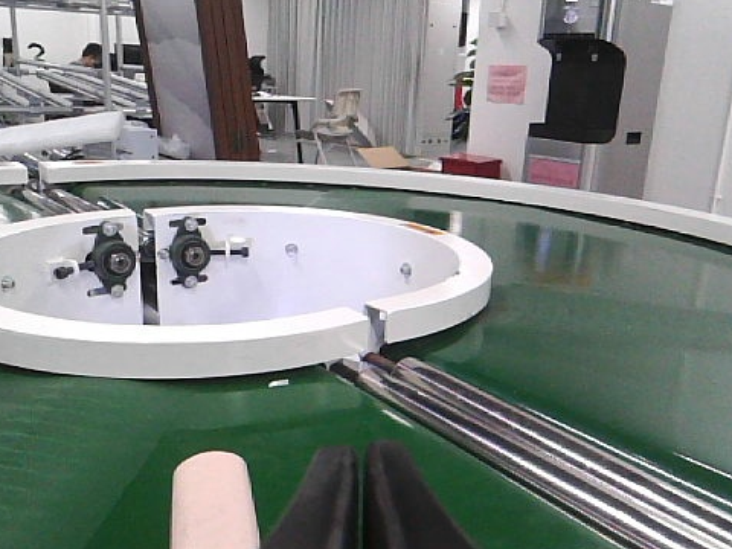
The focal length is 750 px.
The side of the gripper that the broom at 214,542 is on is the left.
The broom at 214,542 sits 329 millimetres from the camera.
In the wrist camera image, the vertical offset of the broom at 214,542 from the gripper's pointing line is 142 millimetres down.
